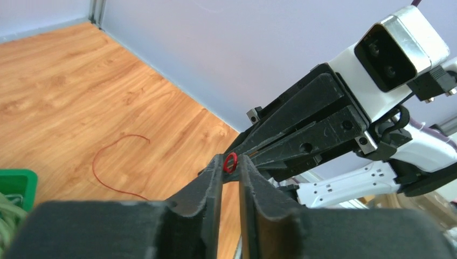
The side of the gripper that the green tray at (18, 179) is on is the left.
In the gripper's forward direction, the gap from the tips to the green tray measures 82 millimetres.
